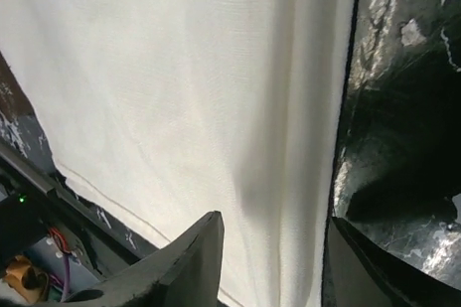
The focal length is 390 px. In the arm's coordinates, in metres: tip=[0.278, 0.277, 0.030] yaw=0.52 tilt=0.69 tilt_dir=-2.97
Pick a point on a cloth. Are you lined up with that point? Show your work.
Cloth: pixel (176, 59)
Where the gripper would land if lowered straight down: (280, 215)
Error right in the image ≈ -0.055 m
Error up in the image ≈ 0.050 m
Image right, in the arm's axes = (cos(yaw), sin(yaw)) = (cos(0.52), sin(0.52)) = (0.868, 0.497)
Image up, in the arm's axes = (-sin(yaw), cos(yaw)) = (-0.497, 0.868)
Move = error right * image right + error up * image up = -0.055 * (0.868, 0.497) + 0.050 * (-0.497, 0.868) = (-0.073, 0.016) m
New position = tip + move = (0.278, 0.277) + (-0.073, 0.016) = (0.205, 0.293) m
Distance to move = sqrt((-0.073)^2 + 0.016^2) = 0.075 m
Lined up (within 0.02 m)? 0.075 >= 0.02, so no
